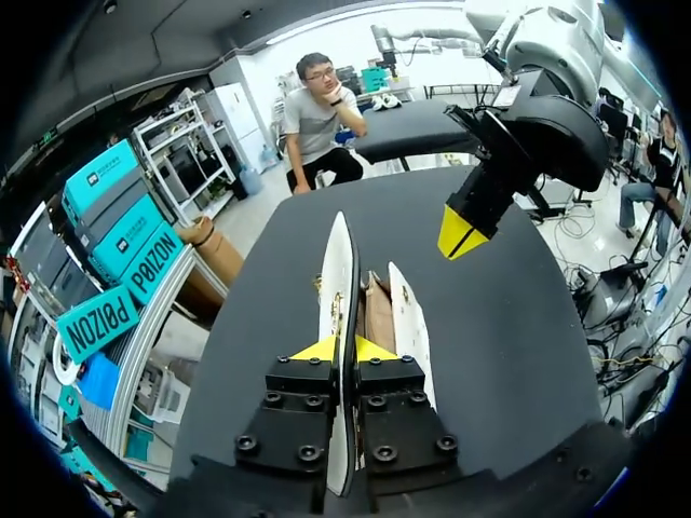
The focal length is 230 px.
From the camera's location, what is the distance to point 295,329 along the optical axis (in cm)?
36.9

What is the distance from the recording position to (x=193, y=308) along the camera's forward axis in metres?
1.342

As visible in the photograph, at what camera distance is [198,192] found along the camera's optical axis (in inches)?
105.90

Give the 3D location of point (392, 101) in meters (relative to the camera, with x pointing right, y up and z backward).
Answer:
(0.405, 1.326, -1.601)

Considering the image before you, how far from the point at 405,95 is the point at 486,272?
4.574 metres

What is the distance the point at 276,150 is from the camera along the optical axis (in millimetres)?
4397

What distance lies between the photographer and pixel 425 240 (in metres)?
0.429

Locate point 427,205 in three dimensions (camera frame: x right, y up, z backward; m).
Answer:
(0.193, 0.122, -0.507)

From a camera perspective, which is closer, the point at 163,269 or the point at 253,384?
the point at 253,384

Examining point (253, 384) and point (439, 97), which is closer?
point (253, 384)

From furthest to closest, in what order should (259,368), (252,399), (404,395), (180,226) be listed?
(180,226) > (259,368) > (252,399) > (404,395)

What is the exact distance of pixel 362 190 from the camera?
645mm

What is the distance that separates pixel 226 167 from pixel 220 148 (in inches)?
17.10

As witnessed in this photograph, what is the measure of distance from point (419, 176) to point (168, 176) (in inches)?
119.42

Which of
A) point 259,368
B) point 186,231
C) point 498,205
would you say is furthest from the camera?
point 186,231

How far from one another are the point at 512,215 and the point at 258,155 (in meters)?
4.588

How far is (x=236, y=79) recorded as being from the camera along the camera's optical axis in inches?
130.41

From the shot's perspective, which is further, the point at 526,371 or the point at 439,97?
the point at 439,97

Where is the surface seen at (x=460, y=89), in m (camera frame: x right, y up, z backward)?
(2.472, 3.600, -3.438)

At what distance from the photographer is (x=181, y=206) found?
235.2 cm

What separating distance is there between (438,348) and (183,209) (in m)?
3.139

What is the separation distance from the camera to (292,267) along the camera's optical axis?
0.490 metres
